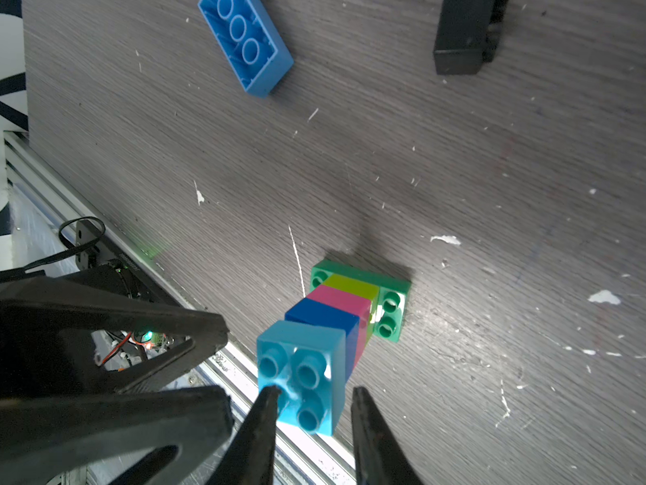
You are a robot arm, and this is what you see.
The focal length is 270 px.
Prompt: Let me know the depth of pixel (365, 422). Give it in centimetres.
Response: The z-distance from the camera to pixel (365, 422) is 7.5 cm.

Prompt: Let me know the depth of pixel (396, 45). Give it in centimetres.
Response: The z-distance from the camera to pixel (396, 45) is 15.1 cm.

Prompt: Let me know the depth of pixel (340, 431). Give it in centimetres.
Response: The z-distance from the camera to pixel (340, 431) is 22.7 cm.

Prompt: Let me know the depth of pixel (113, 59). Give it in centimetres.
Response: The z-distance from the camera to pixel (113, 59) is 25.9 cm.

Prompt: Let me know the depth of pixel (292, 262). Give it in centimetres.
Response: The z-distance from the camera to pixel (292, 262) is 21.4 cm.

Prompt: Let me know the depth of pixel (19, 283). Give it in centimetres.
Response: The z-distance from the camera to pixel (19, 283) is 11.4 cm.

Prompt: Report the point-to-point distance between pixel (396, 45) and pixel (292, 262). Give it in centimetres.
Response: The 3D distance between pixel (396, 45) and pixel (292, 262) comes to 14.7 cm.

